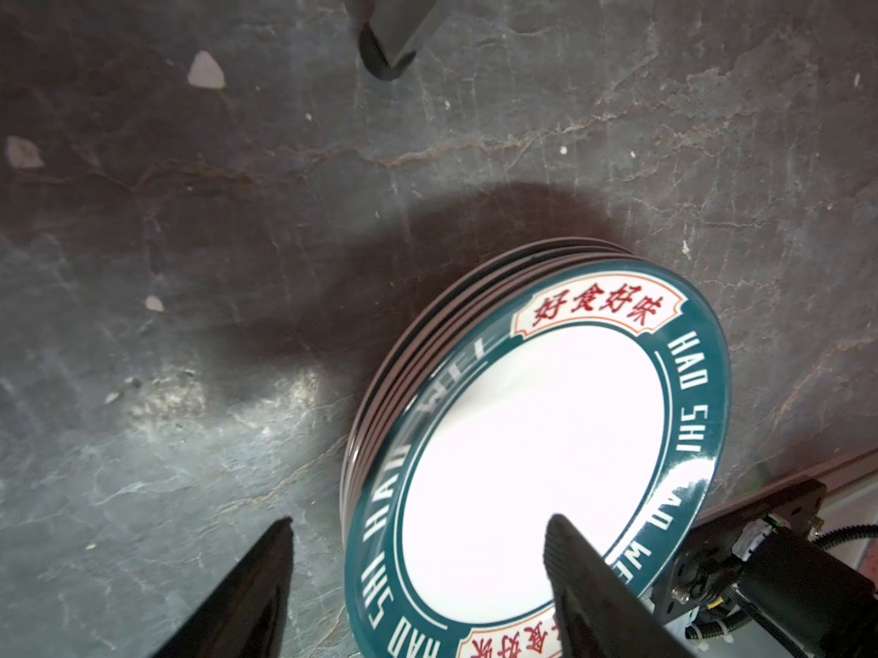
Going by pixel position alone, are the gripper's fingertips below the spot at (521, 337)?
yes
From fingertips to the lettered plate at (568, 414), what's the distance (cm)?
9.6 centimeters
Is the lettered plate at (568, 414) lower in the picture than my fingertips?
no
